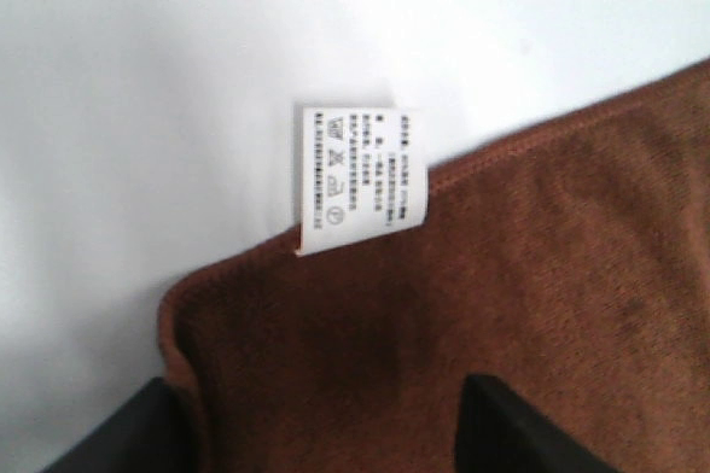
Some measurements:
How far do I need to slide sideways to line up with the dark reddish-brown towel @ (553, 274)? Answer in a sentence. With respect to the gripper tips, the lateral displacement of the dark reddish-brown towel is 0.060 metres right.
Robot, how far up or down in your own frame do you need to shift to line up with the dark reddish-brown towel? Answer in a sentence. The gripper's vertical error to the dark reddish-brown towel, expressed in its own frame, is 0.015 metres up.
